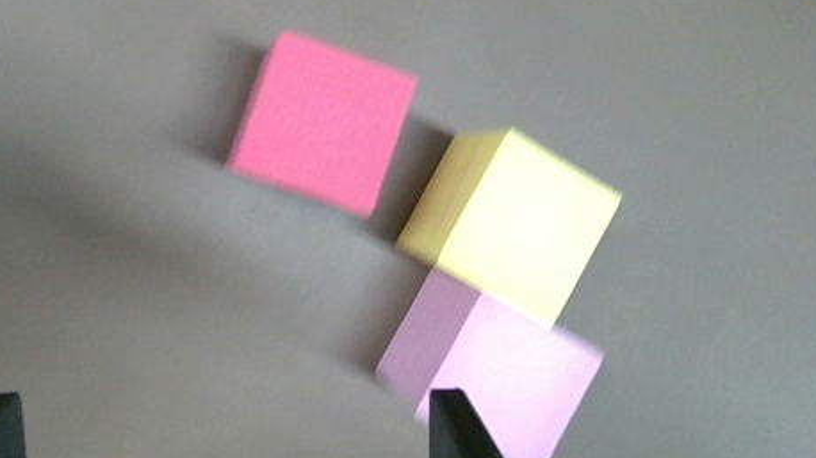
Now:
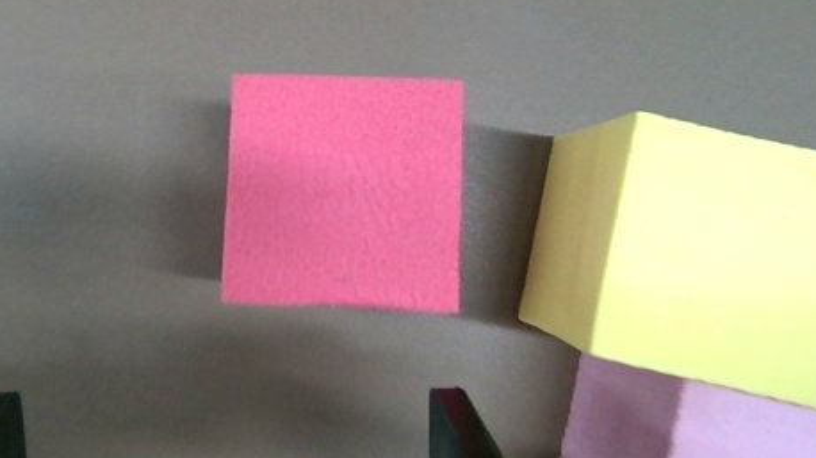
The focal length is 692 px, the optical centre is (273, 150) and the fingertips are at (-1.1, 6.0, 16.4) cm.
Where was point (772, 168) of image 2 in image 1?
[570, 185]
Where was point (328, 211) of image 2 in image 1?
[313, 134]
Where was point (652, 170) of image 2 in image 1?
[506, 169]
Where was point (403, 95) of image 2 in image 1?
[380, 77]
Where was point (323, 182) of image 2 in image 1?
[315, 116]
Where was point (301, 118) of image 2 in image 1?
[314, 72]
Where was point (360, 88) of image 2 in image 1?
[356, 64]
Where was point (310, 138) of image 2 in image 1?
[316, 86]
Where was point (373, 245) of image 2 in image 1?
[333, 163]
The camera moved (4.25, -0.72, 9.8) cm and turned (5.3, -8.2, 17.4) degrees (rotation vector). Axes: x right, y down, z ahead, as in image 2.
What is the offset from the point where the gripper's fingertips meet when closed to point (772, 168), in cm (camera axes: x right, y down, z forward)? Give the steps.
Match in image 1: (570, 185)
Lens distortion: small
With the camera's turn undone = (570, 185) rotated by (-5.3, 8.2, -17.4) degrees = (702, 140)
Disparity in x = 702 - 772 = -70 px
Pixels from centre = 702 - 273 = 429 px
Depth = (focal length * move right - pixels from centre * move ahead) / disparity = (692 * 4.25 - 429 * 9.8) / (-70) = (2941 - 4204.2) / (-70) = -1263.2 / (-70) = 18.0 cm
Right of the camera ≈ 13.2 cm
Down from the camera ≈ 0.5 cm
From the fingertips = (right, down, depth) - fingertips = (13.2, 0.5, 18.0) - (-1.1, 6.0, 16.4) = (14.3, -5.5, 1.6) cm
Between the fingers? no
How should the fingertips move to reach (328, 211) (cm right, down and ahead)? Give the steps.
Match in image 1: (313, 134)
Lens distortion: small
With the camera's turn undone = (313, 134) rotated by (-5.3, 8.2, -17.4) degrees = (416, 171)
Disparity in x = 416 - 328 = 88 px
Pixels from centre = 416 - 273 = 143 px
Depth = (focal length * move right - pixels from centre * move ahead) / disparity = (692 * 4.25 - 143 * 9.8) / 88 = (2941 - 1401.4) / 88 = 1539.6 / 88 = 17.5 cm
Right of the camera = (x - centre x) * depth / focal length = (328 - 273) * 17.5 / 692 = 1.4 cm
Down from the camera = (y - centre y) * depth / focal length = (211 - 150) * 17.5 / 692 = 1.5 cm
From the fingertips = (right, down, depth) - fingertips = (1.4, 1.5, 17.5) - (-1.1, 6.0, 16.4) = (2.5, -4.5, 1.1) cm
Between the fingers? no
